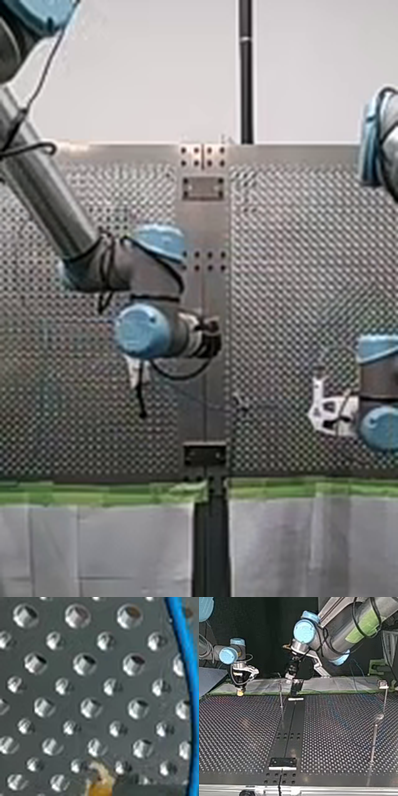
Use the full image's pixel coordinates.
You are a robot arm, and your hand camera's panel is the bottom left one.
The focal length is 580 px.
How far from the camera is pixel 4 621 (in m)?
0.236

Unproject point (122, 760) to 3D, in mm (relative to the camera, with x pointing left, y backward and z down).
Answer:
(-10, -256, 28)

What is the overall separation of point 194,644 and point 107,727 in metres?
0.054

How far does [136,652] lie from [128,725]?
3.4 cm

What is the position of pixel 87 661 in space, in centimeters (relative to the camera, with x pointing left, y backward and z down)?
(0.5, -24.1, -1.4)

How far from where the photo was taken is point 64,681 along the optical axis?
247mm

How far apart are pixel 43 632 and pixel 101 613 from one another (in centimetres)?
2.5

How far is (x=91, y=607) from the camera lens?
0.224 m

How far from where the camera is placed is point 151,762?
0.830 ft

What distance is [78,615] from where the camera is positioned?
9.13 inches

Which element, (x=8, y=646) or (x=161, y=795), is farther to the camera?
(x=8, y=646)

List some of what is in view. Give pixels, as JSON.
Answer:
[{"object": "blue cable", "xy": [186, 650]}]

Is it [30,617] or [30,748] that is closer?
[30,617]

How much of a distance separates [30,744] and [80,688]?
0.039m

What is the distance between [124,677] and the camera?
235 millimetres

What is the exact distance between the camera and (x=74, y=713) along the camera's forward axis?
0.250m

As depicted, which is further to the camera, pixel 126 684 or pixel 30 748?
pixel 30 748

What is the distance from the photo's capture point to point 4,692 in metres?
0.253
